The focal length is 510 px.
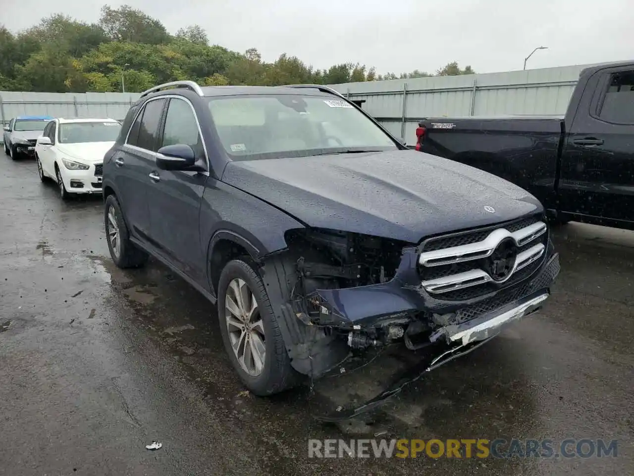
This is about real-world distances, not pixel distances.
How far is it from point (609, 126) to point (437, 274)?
399 cm

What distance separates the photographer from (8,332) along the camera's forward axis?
425 cm

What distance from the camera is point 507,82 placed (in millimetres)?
13969

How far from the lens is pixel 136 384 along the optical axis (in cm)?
342

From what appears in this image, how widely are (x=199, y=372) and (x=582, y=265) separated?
14.5 feet

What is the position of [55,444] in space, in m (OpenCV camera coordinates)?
(-1.44, 1.13, 2.81)

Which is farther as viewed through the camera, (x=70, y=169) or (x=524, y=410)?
(x=70, y=169)

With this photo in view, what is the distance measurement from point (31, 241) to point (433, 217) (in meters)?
6.47

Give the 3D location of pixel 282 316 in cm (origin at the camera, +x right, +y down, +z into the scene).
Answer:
(-19, 43, 282)

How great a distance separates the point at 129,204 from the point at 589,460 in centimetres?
441

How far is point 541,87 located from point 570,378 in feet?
38.7

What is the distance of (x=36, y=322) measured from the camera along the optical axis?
4.45 metres

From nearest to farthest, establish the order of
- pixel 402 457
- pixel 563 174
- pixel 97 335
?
pixel 402 457, pixel 97 335, pixel 563 174

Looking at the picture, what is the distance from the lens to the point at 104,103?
2986cm

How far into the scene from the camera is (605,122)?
554 centimetres

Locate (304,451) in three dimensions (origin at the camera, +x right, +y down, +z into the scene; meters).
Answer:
(-0.07, 1.14, 2.72)

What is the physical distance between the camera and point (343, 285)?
2.82 meters

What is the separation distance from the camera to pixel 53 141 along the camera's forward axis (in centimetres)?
1182

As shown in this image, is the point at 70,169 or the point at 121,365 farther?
the point at 70,169

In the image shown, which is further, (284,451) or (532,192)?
(532,192)

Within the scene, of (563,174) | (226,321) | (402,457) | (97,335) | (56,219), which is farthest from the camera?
(56,219)

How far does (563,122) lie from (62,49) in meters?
79.2

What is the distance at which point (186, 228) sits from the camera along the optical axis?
151 inches
